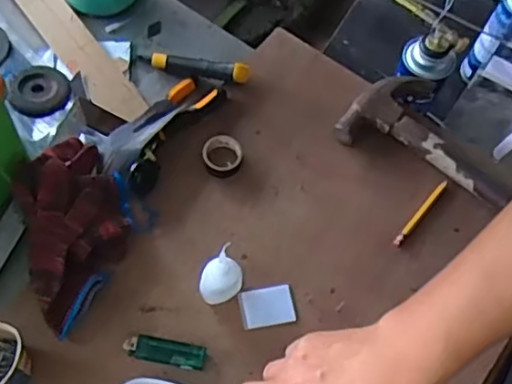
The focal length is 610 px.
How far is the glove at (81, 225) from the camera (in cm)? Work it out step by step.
Edge pixels: (74, 137), (60, 338)
Real span across the line of sight ~ 21.0 cm
Span in the image = sqrt((74 - 60)**2 + (338 - 137)**2) = 201 px
Depth = focal length * real span / span in the image = 610 * 21.0 / 201 = 63.7 cm
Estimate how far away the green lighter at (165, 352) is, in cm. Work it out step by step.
Edge pixels: (123, 343), (207, 360)
Real span across the line of sight ~ 8.5 cm
Span in the image = sqrt((207 - 123)**2 + (360 - 343)**2) = 86 px
Depth = focal length * real span / span in the image = 610 * 8.5 / 86 = 60.3 cm
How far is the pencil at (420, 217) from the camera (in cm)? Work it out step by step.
Edge pixels: (446, 181), (395, 246)
Real span across the line of sight ~ 9.1 cm
Span in the image = sqrt((446 - 395)**2 + (246 - 181)**2) = 83 px
Depth = focal length * real span / span in the image = 610 * 9.1 / 83 = 66.9 cm
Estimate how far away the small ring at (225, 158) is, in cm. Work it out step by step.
Edge pixels: (221, 134), (221, 177)
Real span across the line of sight ~ 4.8 cm
Span in the image = 177 - 134 = 43 px
Depth = focal length * real span / span in the image = 610 * 4.8 / 43 = 68.1 cm
